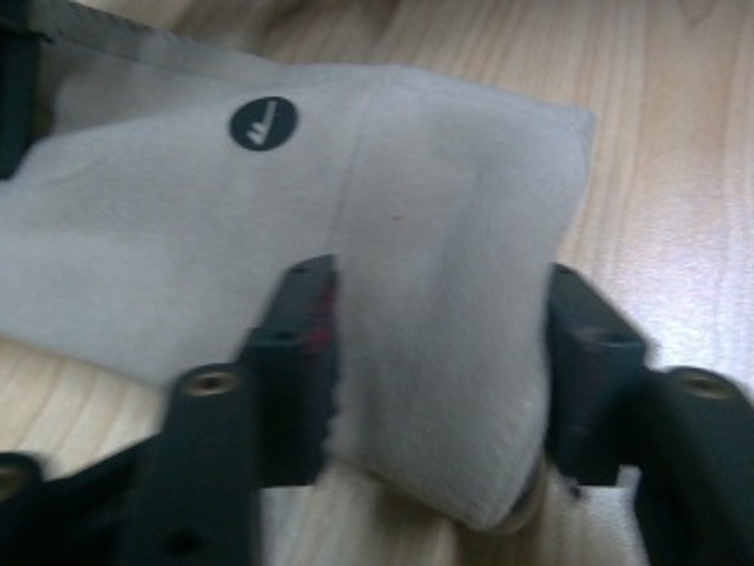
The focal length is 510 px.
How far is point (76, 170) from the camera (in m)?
0.116
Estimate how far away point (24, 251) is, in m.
0.115
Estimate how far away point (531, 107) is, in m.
0.109
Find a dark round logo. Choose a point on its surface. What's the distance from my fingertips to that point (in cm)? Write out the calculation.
Where the fingertips would meet: at (423, 317), depth ≈ 11.4 cm
Dark round logo: at (262, 123), depth ≈ 11.5 cm
Forward = object depth - fingertip depth = 11.5 - 11.4 = 0.1 cm
Right of the fingertips ≈ -3.6 cm
Down from the fingertips ≈ -4.3 cm
Distance = √(forward² + right² + down²) = √(0.1² + (-3.6)² + (-4.3)²) = 5.6 cm
